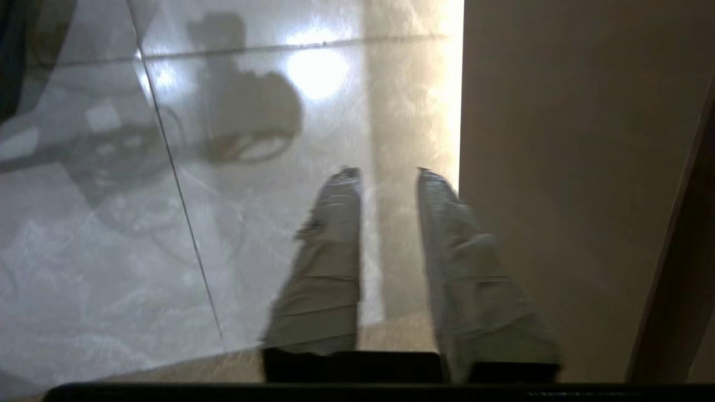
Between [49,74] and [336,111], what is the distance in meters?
0.403

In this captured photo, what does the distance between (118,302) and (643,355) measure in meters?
0.738

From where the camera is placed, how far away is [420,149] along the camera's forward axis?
63.7 centimetres

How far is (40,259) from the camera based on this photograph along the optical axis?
587 millimetres

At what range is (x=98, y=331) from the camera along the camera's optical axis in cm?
64.9

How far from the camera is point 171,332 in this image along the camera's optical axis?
0.676m

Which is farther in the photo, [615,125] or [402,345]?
[402,345]

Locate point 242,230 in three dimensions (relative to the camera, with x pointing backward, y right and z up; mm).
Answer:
(-631, -207, -47)

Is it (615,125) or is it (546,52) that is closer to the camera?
(615,125)

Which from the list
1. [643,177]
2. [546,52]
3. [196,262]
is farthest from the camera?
[196,262]

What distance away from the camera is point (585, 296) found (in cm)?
28.2

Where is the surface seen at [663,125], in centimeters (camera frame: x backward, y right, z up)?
(-20.0, 16.9, 4.4)

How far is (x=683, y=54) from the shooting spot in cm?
18.5

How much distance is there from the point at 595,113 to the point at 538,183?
82 mm

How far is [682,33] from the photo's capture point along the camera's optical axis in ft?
0.602

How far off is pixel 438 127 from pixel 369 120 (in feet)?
0.403

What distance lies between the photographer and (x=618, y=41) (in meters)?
0.216

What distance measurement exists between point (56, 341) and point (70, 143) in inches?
14.66

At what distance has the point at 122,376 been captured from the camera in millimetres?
698

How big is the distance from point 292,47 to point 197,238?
13.93 inches

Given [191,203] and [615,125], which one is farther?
[191,203]

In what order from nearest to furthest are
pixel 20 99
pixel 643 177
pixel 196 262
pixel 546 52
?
1. pixel 643 177
2. pixel 546 52
3. pixel 20 99
4. pixel 196 262

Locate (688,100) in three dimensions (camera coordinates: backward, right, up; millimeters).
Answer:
(-186, 169, 53)
